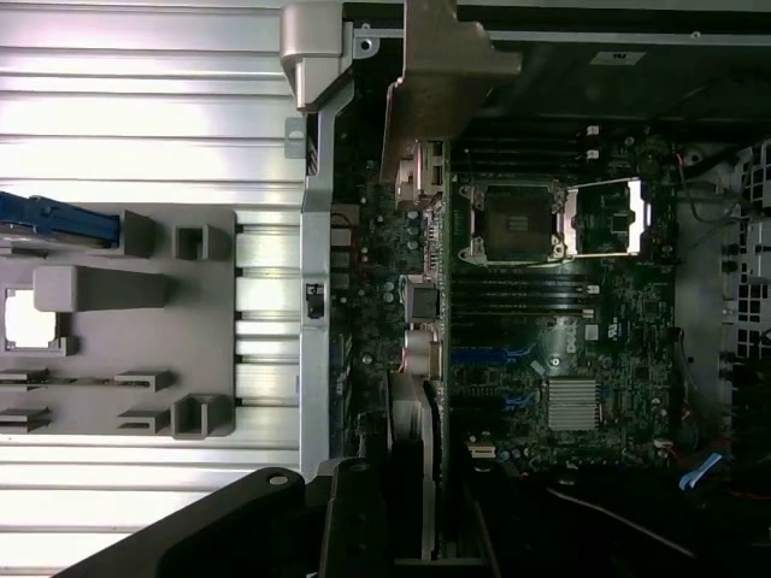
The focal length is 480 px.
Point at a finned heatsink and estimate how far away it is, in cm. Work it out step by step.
Position in the image: (574, 402)
Edges: (572, 378), (572, 430)
Span in the image = 430 - 378 = 52 px
Actual span ≈ 4.6 cm
Distance from the camera = focal length · actual span / span in the image = 480 · 4.6 / 52 = 42.5 cm
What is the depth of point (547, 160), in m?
0.414
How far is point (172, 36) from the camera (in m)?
0.433
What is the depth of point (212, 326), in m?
0.431
